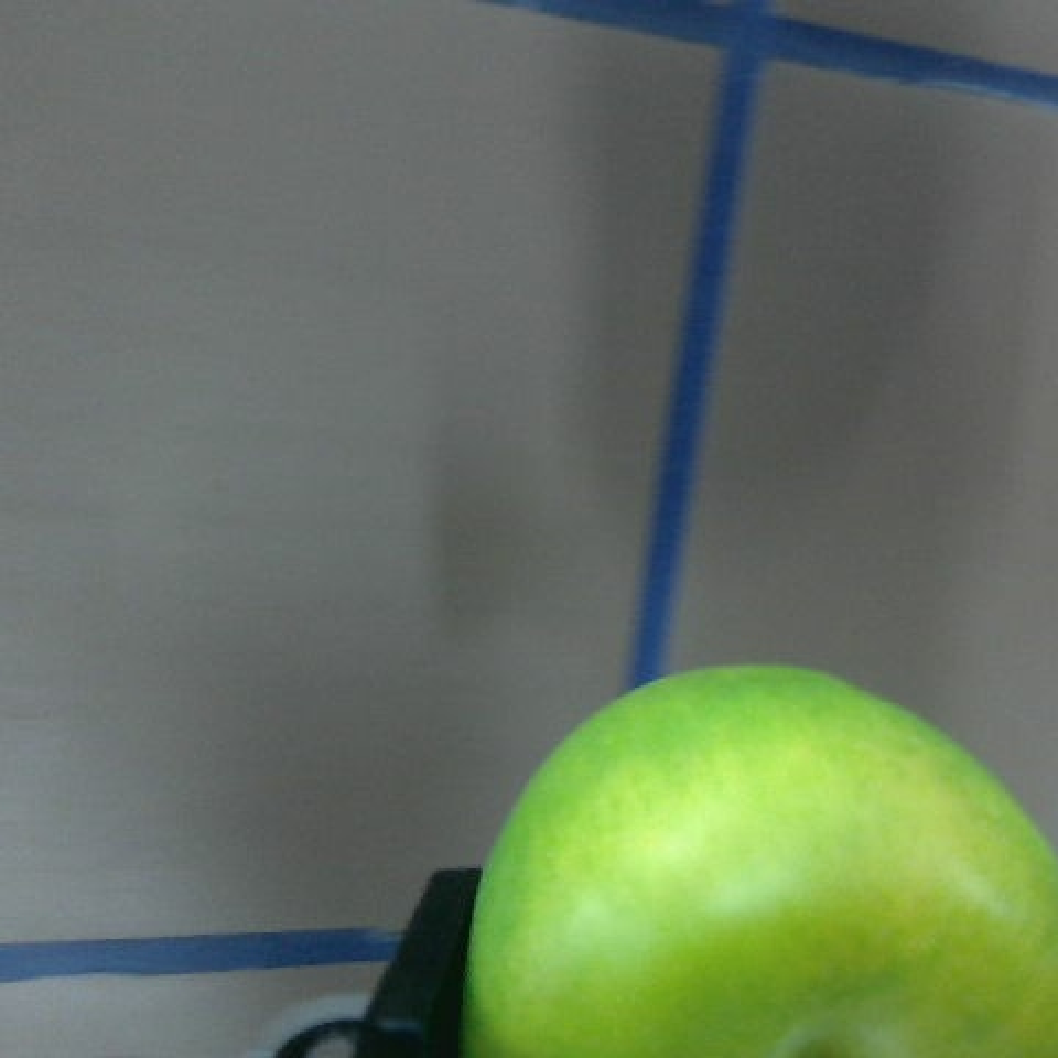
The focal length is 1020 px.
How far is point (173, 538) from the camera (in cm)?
24.1
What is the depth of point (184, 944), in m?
0.26
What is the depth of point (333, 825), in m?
0.26
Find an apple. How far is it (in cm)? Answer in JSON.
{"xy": [754, 865], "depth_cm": 11.7}
